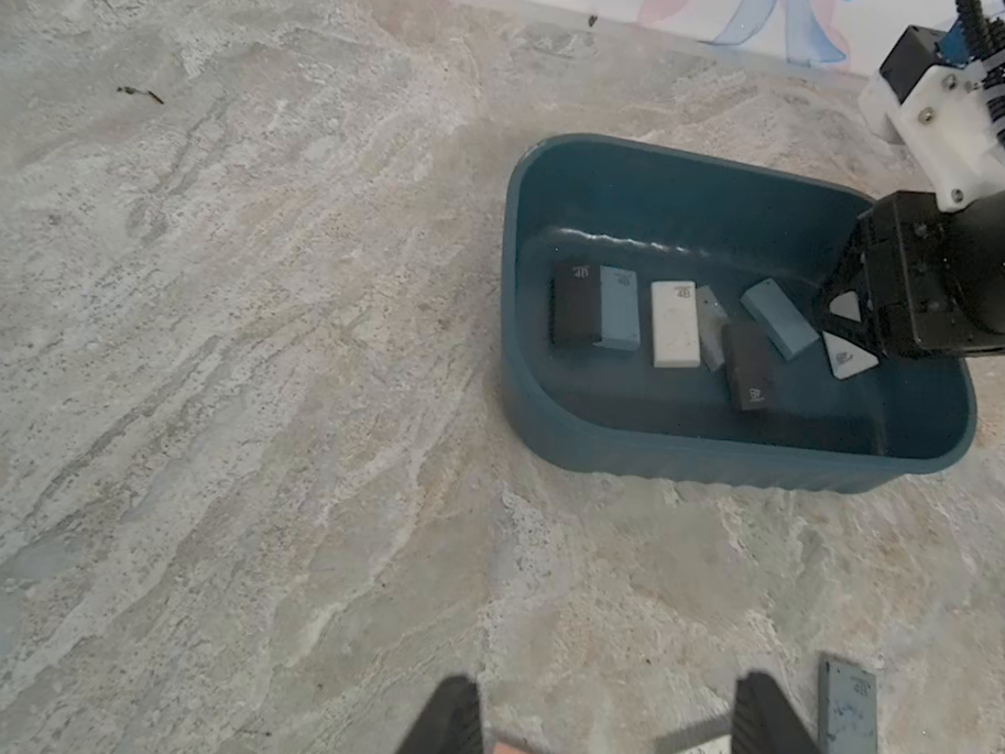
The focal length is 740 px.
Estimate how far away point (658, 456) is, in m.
0.315
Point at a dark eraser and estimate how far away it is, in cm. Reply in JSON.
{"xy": [747, 346], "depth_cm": 40.4}
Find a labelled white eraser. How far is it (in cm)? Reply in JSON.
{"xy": [674, 323], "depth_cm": 40.3}
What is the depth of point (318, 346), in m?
0.352
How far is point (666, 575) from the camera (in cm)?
34.6
